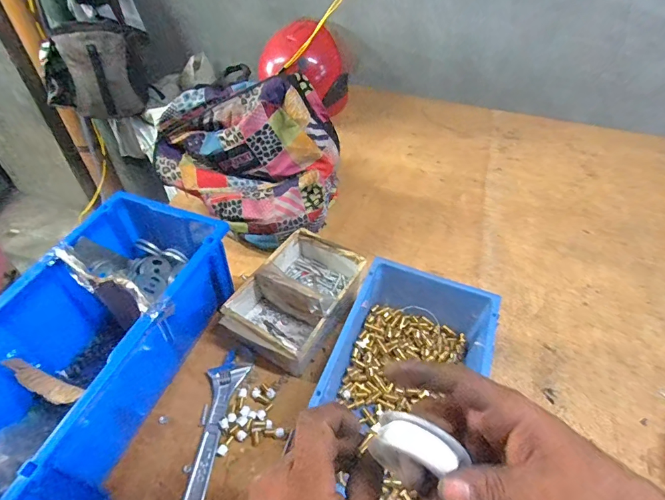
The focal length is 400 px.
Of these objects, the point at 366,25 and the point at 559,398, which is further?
the point at 366,25

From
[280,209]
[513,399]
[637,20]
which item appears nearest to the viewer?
[513,399]

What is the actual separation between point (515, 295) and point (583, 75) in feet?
2.705

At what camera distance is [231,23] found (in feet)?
4.149

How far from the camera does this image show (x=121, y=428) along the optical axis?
51.8 cm

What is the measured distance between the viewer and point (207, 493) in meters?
0.517

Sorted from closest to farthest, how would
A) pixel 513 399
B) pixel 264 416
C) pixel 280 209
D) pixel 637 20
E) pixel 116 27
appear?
pixel 513 399 → pixel 264 416 → pixel 280 209 → pixel 637 20 → pixel 116 27

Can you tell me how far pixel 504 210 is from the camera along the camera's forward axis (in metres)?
0.910

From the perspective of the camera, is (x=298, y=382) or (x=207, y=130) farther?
(x=207, y=130)

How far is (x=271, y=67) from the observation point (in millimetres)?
1051

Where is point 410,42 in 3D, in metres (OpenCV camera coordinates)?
(0.235, -0.622, 1.189)

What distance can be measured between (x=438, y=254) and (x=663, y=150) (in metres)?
0.834

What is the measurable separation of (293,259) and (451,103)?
85.8 centimetres

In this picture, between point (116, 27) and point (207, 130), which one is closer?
point (207, 130)

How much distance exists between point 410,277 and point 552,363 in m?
0.284

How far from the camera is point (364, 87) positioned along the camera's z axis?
1300 mm

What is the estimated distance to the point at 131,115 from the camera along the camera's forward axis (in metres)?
1.276

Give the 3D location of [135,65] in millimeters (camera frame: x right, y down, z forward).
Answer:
(-613, -574, 1232)

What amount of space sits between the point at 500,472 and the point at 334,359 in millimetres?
317

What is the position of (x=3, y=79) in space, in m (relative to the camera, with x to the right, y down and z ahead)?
(-1.206, -0.625, 1.454)

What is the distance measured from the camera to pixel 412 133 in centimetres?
109.0

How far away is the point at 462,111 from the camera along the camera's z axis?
1.221 metres

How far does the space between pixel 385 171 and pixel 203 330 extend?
59.4 centimetres
